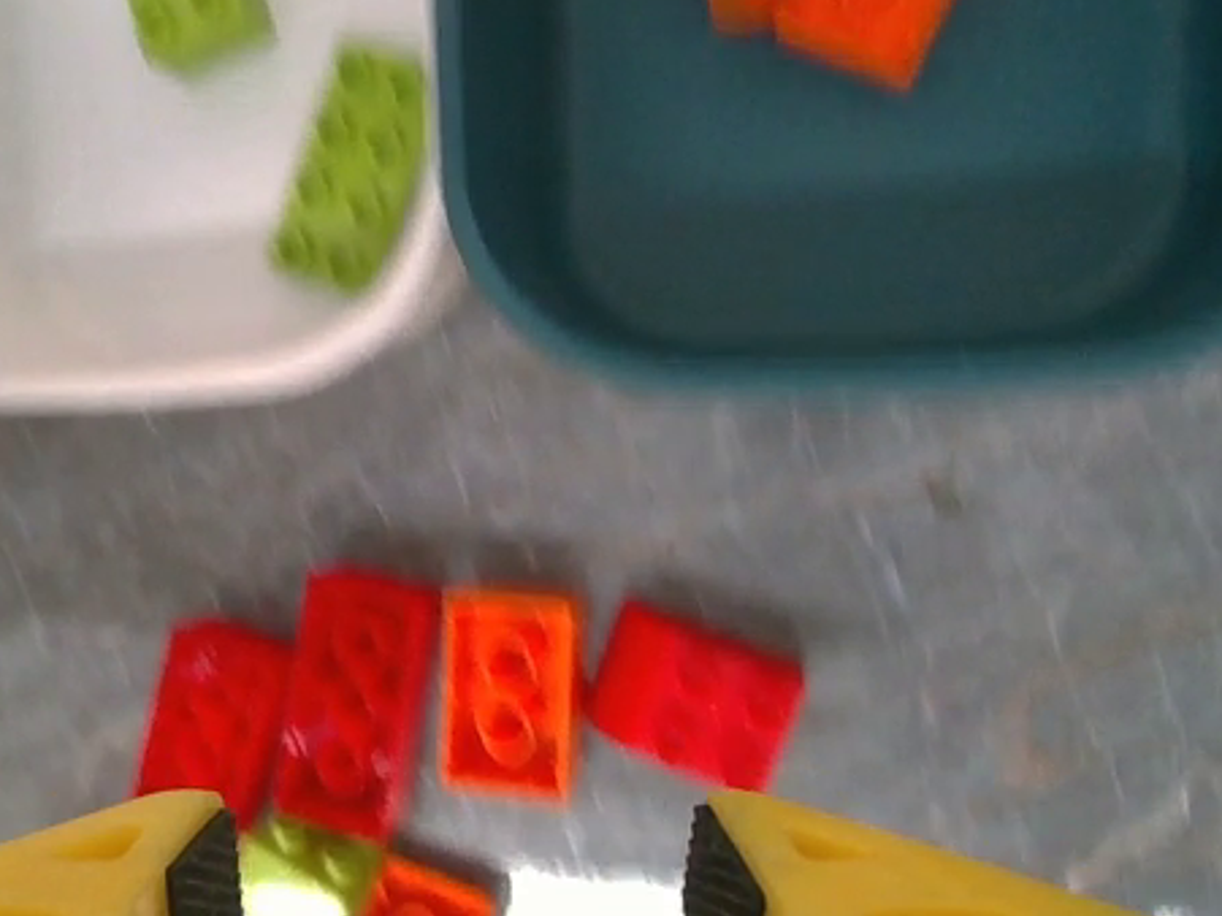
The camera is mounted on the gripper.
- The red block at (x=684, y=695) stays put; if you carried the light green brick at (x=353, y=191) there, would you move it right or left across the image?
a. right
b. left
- a
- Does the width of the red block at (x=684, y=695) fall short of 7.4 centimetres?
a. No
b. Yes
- b
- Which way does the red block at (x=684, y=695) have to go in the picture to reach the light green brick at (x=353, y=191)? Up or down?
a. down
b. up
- b
